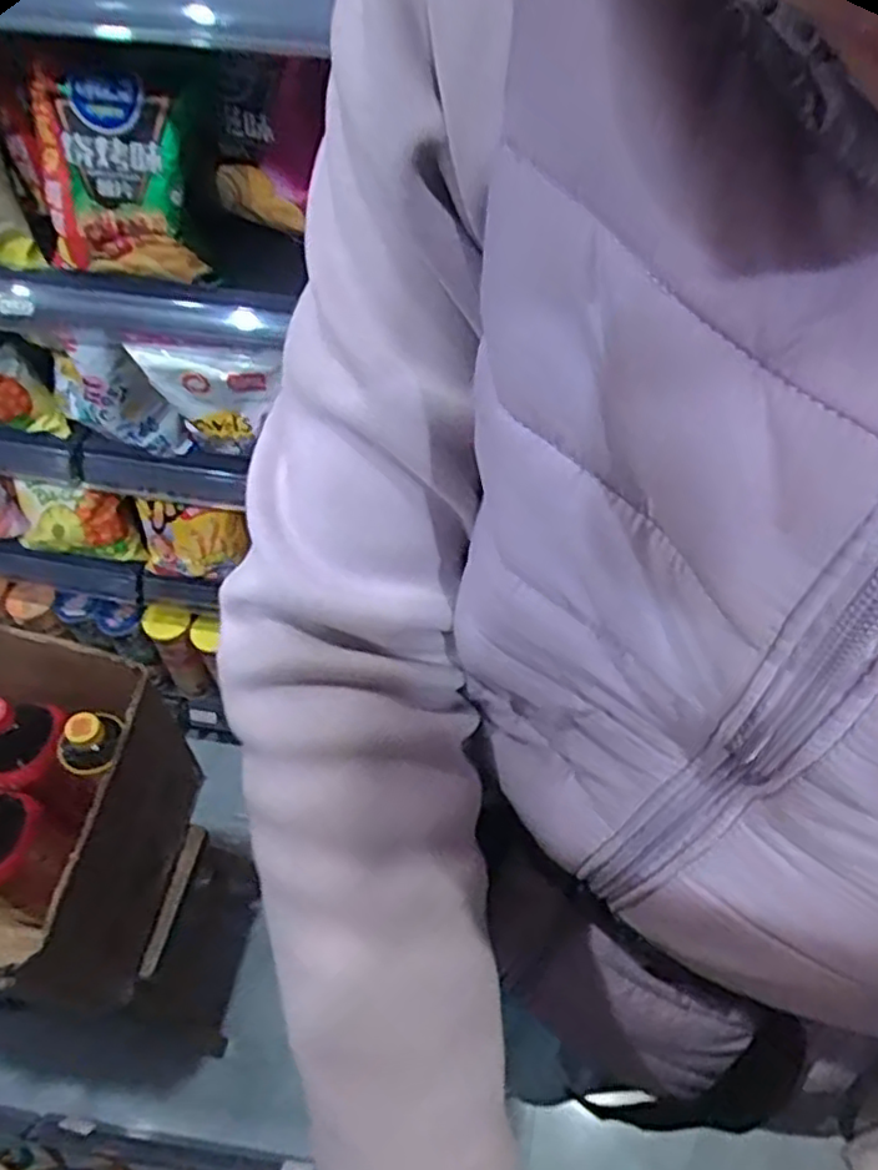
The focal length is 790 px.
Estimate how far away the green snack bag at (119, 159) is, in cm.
60.9
